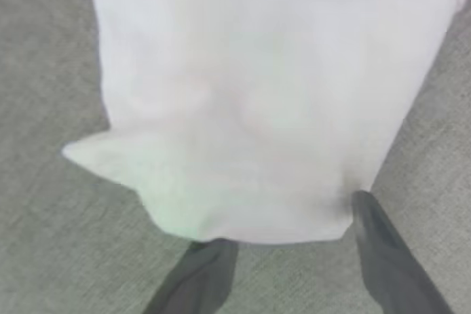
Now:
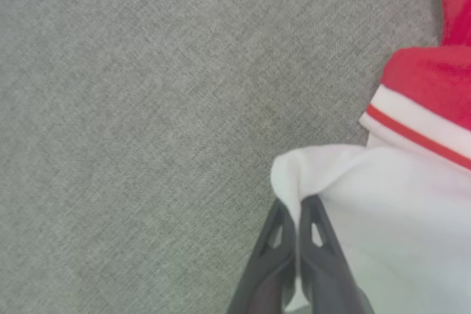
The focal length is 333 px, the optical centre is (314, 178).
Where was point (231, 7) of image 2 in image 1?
out of view
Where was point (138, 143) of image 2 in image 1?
out of view
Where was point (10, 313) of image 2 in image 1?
out of view
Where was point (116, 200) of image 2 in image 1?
out of view
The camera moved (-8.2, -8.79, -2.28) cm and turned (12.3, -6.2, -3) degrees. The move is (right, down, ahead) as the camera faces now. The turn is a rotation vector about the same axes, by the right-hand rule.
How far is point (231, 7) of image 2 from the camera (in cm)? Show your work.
Match in image 1: out of view, so can't triangulate
Depth ≈ 13.3 cm
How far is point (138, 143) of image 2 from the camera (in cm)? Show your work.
Match in image 1: out of view, so can't triangulate
Depth ≈ 13.9 cm
